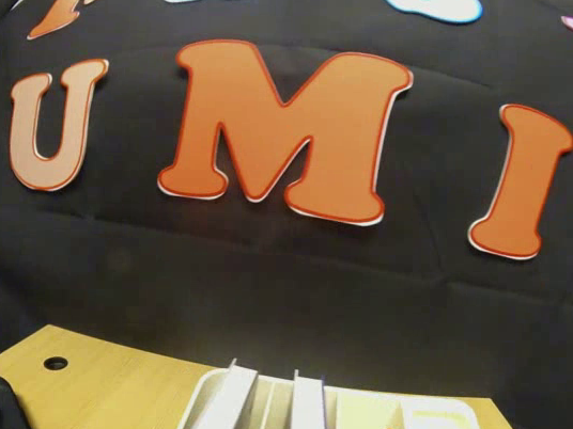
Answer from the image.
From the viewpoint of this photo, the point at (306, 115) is 19 inches away.
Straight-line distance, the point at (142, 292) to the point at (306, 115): 18 inches.
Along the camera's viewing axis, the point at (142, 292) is 24 inches out.
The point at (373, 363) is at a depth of 23 inches.
